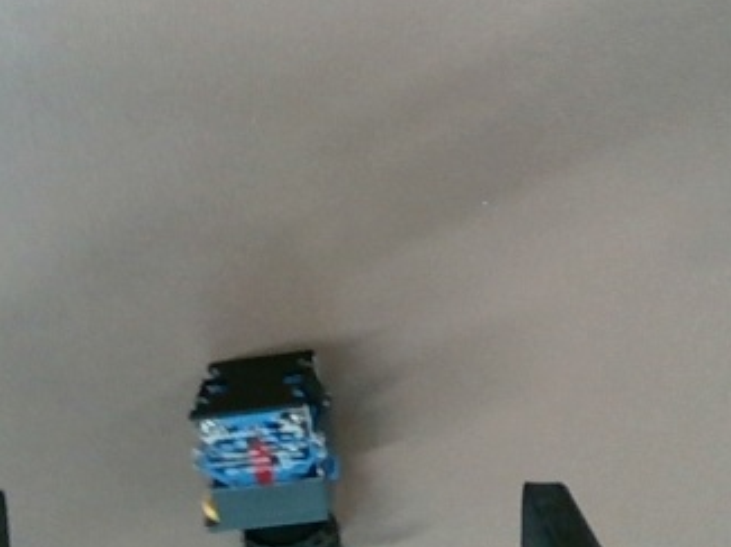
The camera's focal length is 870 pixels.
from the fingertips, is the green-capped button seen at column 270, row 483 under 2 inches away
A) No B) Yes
A
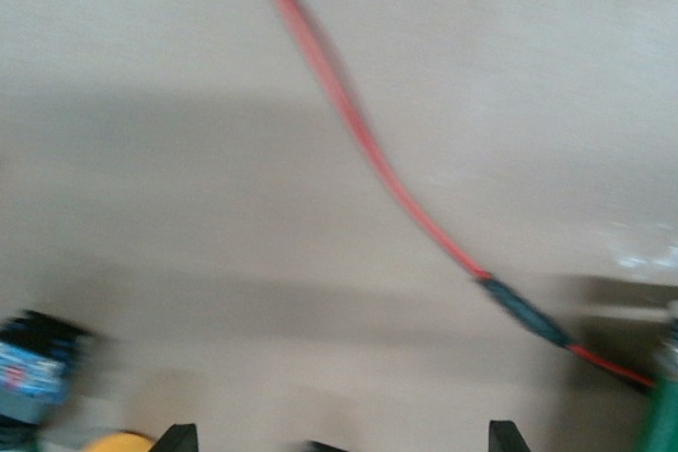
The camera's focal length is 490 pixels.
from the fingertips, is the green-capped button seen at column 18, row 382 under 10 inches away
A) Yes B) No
A
